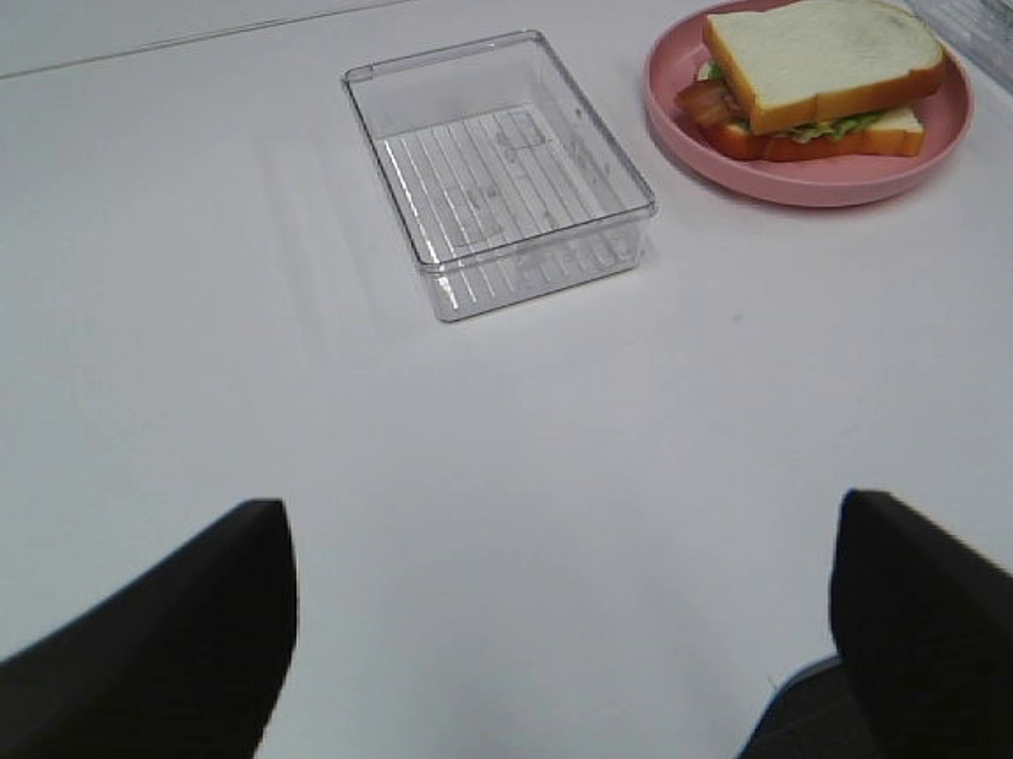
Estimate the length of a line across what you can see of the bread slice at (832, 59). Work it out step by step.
Physical span ≈ 13.8 cm
Edges: (726, 76), (939, 42)
Apparent span = √((939 − 726)² + (76 − 42)²) = 216 px
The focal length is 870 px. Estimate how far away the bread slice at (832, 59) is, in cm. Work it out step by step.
Distance from the camera = focal length × physical span ÷ apparent span = 870 × 13.8 ÷ 216 = 55.6 cm
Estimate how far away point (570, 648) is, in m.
0.357
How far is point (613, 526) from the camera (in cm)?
39.3
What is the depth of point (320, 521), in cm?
39.5
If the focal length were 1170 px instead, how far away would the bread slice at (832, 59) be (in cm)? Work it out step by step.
Distance from the camera = focal length × physical span ÷ apparent span = 1170 × 13.8 ÷ 216 = 74.8 cm
